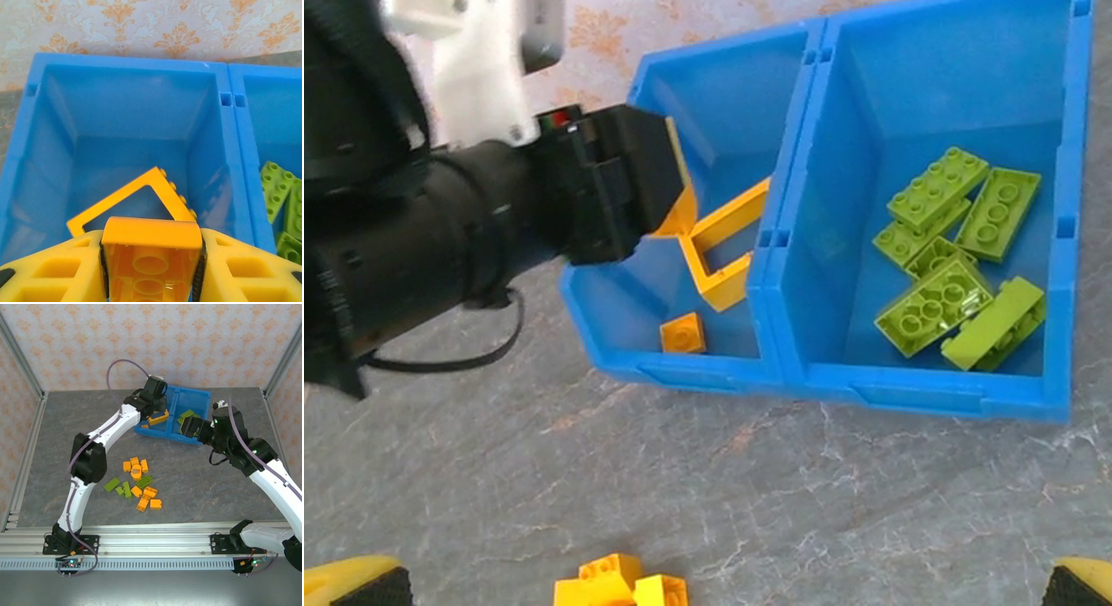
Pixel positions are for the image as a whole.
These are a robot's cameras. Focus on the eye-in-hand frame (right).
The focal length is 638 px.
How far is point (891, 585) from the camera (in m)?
0.36
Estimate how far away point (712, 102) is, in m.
0.50
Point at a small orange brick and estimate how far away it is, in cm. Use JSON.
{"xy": [683, 334], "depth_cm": 48.5}
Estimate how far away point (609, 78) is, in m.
0.60
